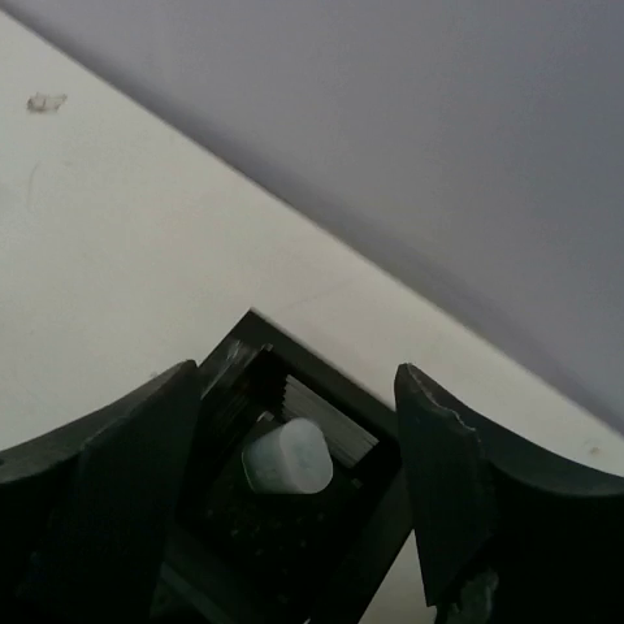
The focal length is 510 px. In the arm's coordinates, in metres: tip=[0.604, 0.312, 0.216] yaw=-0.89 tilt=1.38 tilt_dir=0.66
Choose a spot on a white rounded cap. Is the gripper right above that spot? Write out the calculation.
White rounded cap: at (285, 455)
Where the gripper would land: (283, 441)
Offset right in the picture ≈ 0.001 m
Offset up in the picture ≈ -0.006 m
Picture right, in the arm's axes = (cos(yaw), sin(yaw)) = (cos(-0.89), sin(-0.89)) = (0.629, -0.777)
Picture up, in the arm's axes = (-sin(yaw), cos(yaw)) = (0.777, 0.629)
Move = offset right × picture right + offset up × picture up = 0.001 × (0.629, -0.777) + (-0.006) × (0.777, 0.629) = (-0.004, -0.005) m
Target = tip + move = (0.604, 0.312) + (-0.004, -0.005) = (0.600, 0.307) m
Distance to move = √((-0.004)² + (-0.005)²) = 0.006 m
Lined up (within 0.02 m)? 0.006 < 0.02, so yes
